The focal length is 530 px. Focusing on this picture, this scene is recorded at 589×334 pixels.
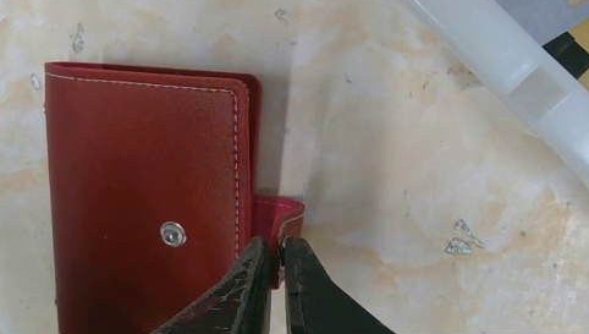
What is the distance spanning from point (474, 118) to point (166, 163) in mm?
98

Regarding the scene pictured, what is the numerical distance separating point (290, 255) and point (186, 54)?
0.306 feet

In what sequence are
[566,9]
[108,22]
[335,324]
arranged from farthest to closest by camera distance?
[108,22], [566,9], [335,324]

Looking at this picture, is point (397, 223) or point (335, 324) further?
point (397, 223)

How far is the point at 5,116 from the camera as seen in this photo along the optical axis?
0.210 meters

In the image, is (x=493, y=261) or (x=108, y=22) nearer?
(x=493, y=261)

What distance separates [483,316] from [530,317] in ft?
0.049

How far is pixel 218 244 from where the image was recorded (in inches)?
6.65

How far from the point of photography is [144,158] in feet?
0.553

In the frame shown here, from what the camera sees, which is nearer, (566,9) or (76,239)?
(566,9)

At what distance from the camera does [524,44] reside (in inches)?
3.51

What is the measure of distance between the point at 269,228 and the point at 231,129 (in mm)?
35

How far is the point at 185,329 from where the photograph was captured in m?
0.083

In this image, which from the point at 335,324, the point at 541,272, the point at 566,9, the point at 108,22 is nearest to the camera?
the point at 335,324

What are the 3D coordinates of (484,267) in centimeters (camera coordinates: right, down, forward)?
(6.2, 3.3, 17.2)

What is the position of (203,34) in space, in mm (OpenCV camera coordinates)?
(-32, -46, 186)

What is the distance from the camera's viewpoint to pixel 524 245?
16.9cm

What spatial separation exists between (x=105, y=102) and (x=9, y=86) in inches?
2.61

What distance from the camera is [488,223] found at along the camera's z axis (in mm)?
170

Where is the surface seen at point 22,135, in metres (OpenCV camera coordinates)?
(-0.108, -0.013, 0.209)

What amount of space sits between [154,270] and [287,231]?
0.047 metres

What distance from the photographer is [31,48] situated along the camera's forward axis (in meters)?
0.203

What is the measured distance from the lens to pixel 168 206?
170 mm
